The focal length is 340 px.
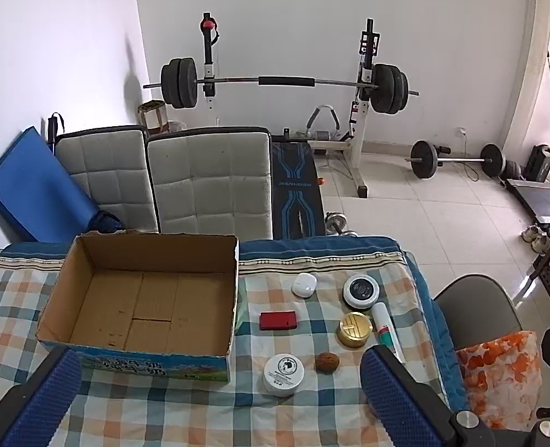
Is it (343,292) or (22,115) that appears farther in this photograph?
(22,115)

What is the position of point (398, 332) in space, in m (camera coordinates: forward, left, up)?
(0.545, -0.223, -0.184)

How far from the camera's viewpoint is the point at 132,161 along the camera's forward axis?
34.32 inches

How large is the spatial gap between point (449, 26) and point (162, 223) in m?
2.354

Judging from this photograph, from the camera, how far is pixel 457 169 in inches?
102.24

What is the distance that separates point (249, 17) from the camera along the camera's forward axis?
6.291 feet

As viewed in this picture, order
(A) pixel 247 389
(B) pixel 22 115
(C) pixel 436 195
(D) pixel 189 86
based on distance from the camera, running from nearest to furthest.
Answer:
(A) pixel 247 389, (B) pixel 22 115, (D) pixel 189 86, (C) pixel 436 195

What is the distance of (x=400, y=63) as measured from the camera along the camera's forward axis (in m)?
2.117

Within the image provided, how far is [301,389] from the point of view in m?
0.477

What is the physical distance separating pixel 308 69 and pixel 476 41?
53.72 inches

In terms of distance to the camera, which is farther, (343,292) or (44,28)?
(44,28)

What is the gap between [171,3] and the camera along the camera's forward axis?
71.26 inches

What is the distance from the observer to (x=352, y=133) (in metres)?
2.198

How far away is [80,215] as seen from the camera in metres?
1.065

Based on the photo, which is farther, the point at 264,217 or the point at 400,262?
the point at 264,217

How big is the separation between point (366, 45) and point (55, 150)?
1.735 metres

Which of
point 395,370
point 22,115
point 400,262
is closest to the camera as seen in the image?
point 395,370

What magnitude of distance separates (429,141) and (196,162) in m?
2.268

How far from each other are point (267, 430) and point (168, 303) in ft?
0.927

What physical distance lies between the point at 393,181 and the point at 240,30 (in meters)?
1.481

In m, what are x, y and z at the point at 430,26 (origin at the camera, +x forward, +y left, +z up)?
(1.912, -1.146, 1.389)

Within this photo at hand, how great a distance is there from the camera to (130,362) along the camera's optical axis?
43.8 centimetres

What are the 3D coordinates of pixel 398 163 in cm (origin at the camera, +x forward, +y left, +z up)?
(253.9, -98.8, 48.1)
